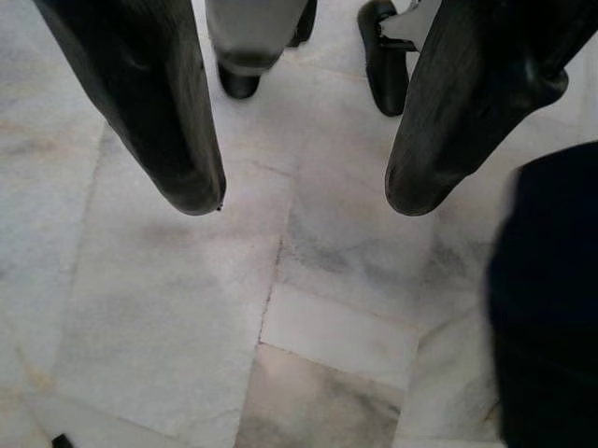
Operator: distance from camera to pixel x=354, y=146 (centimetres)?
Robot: 63.1 cm.
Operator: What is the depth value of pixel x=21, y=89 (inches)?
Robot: 22.2 in.
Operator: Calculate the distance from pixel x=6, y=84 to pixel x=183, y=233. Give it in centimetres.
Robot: 35.0 cm.
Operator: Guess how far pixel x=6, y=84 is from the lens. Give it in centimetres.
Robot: 56.2 cm.
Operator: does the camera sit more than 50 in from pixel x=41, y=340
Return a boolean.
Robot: False
